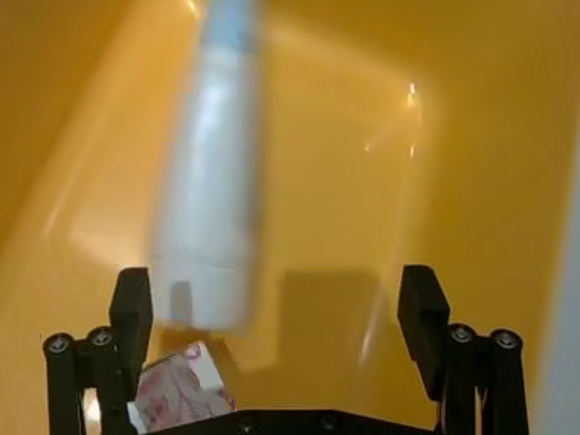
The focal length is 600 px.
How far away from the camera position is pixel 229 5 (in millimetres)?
313

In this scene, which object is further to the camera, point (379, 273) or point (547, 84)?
point (379, 273)

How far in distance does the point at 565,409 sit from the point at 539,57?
0.184 meters

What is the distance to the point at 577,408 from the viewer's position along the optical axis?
326mm

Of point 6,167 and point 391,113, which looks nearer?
point 6,167

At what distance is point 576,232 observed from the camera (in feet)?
1.103

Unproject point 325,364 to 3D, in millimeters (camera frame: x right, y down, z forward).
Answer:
(17, 72, 308)

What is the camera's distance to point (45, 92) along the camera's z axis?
0.858ft

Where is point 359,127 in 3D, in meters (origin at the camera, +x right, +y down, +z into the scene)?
(0.037, -0.050, 0.329)

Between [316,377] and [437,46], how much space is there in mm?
176

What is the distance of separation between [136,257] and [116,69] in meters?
0.101

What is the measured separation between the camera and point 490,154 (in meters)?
0.268

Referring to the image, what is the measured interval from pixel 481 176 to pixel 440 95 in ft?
0.237

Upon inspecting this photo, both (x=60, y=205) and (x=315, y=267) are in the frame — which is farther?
(x=315, y=267)

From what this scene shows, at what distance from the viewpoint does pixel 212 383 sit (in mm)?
260

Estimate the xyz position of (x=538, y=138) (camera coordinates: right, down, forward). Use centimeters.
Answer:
(9.4, -3.1, 23.4)

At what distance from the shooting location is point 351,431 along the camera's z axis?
122mm

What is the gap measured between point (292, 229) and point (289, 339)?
0.180 ft

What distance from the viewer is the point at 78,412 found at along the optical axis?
0.445 ft

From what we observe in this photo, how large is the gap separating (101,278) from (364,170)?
147 millimetres

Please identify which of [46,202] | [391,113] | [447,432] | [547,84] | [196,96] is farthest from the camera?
[391,113]

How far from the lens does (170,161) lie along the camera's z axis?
0.995ft

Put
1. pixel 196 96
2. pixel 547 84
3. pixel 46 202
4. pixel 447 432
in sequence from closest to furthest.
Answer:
pixel 447 432 < pixel 547 84 < pixel 46 202 < pixel 196 96
